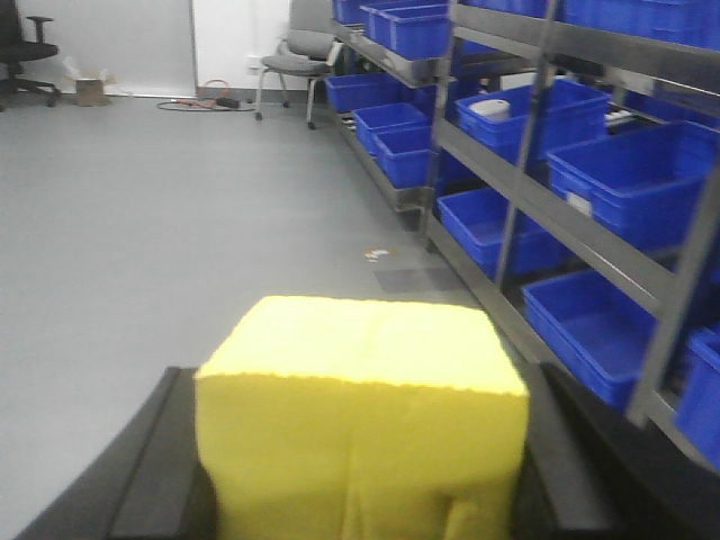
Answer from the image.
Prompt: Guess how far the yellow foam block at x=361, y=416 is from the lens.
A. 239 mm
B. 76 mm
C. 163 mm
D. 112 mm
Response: B

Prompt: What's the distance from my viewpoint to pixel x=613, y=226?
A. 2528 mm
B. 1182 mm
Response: B

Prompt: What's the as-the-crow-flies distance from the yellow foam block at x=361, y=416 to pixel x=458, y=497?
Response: 20 mm.

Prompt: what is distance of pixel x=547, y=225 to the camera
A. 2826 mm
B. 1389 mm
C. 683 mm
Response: B

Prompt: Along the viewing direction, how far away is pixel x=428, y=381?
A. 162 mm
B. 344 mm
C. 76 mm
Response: C

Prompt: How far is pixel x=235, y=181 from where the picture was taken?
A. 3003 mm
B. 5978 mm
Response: A

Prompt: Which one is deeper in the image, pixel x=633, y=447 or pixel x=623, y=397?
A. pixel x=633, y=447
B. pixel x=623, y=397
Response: B

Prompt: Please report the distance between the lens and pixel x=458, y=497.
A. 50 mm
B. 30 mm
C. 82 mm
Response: C

